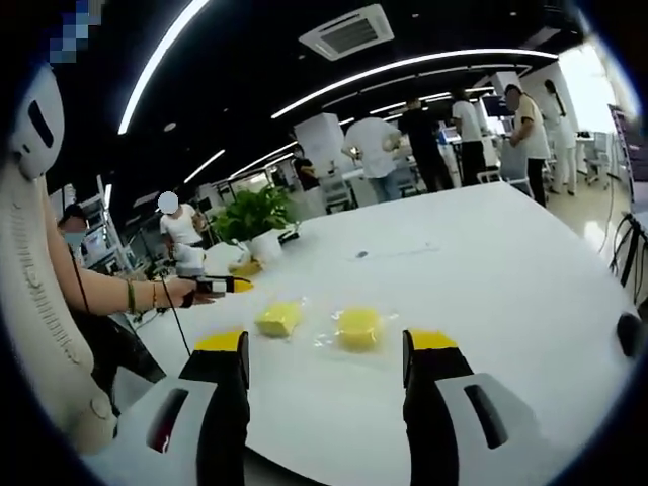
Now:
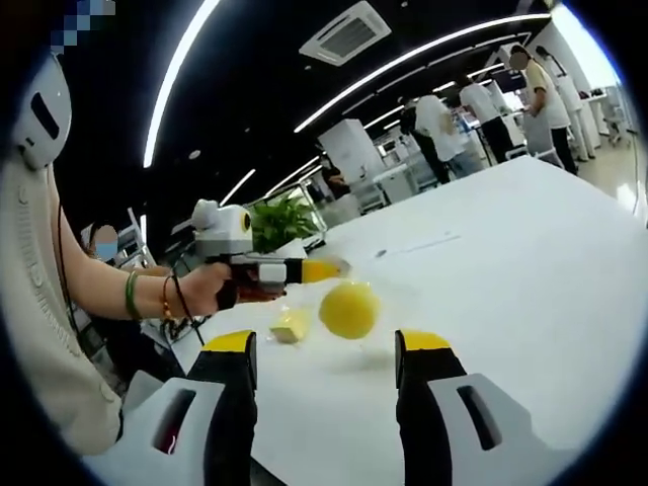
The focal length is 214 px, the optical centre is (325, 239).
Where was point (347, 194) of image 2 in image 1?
[316, 187]
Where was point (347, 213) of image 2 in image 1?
[310, 205]
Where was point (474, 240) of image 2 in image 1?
[452, 254]
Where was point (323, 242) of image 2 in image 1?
[296, 235]
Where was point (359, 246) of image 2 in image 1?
[337, 244]
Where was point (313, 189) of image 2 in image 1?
[277, 177]
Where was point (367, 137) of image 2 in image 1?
[341, 133]
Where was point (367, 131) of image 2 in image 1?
[342, 127]
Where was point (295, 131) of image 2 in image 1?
[272, 117]
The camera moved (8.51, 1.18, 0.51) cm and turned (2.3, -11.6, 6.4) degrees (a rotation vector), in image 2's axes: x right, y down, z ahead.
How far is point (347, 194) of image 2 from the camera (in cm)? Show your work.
Same point in image 1: (316, 187)
Lens distortion: small
Corrected for the turn = (316, 187) rotated by (-2.3, 11.6, -6.4) degrees = (354, 194)
Disparity in x = 354 - 347 = 7 px, too small to triangulate
Depth ~ 325.7 cm
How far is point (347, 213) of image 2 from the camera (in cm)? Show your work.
Same point in image 1: (310, 205)
Lens distortion: small
Corrected for the turn = (310, 205) rotated by (-2.3, 11.6, -6.4) degrees = (350, 213)
Disparity in x = 350 - 347 = 3 px, too small to triangulate
Depth ~ 333.3 cm
